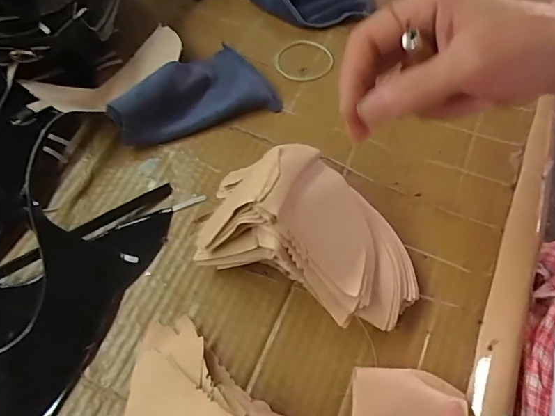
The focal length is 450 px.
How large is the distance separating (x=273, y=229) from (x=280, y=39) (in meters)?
0.26

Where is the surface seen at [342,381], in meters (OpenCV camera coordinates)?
(0.045, 0.119, 0.308)

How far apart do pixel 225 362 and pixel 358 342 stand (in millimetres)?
95

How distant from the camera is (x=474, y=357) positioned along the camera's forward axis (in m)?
0.30

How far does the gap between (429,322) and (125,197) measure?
264mm

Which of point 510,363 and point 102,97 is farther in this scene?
point 102,97

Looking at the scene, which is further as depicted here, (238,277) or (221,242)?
(238,277)

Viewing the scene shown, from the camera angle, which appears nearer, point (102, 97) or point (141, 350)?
point (141, 350)

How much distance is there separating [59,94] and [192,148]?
0.13 m

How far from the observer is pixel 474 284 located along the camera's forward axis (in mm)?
331

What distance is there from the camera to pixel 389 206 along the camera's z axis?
0.37 m

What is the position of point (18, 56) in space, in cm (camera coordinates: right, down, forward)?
(-20.9, -12.3, 36.3)

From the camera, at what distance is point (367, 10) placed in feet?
1.54

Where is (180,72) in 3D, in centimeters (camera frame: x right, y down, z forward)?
(-8.9, -12.4, 41.2)

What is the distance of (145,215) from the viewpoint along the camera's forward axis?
37.4cm

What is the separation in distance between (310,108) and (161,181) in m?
0.15

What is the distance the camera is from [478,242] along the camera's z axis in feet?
1.14

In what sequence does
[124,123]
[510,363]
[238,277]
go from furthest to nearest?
[124,123] → [238,277] → [510,363]

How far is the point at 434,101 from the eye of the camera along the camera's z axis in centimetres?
23.3

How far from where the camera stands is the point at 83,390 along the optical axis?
1.024ft

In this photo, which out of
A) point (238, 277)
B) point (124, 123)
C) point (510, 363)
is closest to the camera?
point (510, 363)

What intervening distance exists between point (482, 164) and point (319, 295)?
195mm

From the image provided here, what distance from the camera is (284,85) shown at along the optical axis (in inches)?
16.97
